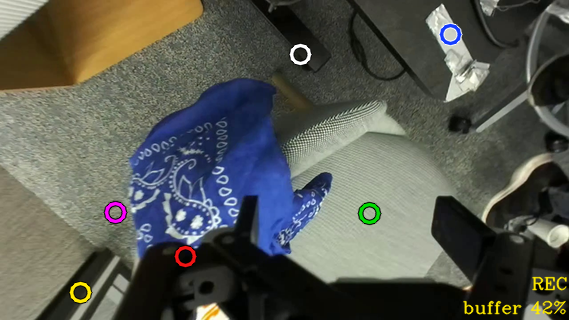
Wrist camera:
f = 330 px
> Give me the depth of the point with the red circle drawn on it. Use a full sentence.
The camera is separated from the point with the red circle drawn on it by 0.105 m.
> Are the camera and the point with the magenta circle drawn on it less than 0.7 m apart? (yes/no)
No
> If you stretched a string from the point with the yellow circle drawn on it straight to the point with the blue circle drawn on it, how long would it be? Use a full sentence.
The vector from the point with the yellow circle drawn on it to the point with the blue circle drawn on it has a length of 1.158 m.
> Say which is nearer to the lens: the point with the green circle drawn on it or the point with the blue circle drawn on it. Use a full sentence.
Of the point with the green circle drawn on it and the point with the blue circle drawn on it, the shallower in depth is the point with the blue circle drawn on it.
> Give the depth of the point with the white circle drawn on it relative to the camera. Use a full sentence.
The distance between the lens and the point with the white circle drawn on it is 0.935 m.
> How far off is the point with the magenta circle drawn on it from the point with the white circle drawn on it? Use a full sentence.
Measured point to point, the point with the white circle drawn on it and the point with the magenta circle drawn on it are 0.812 m apart.
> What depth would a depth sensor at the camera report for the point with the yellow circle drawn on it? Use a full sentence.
The estimated depth of the point with the yellow circle drawn on it from the camera is 0.991 m.
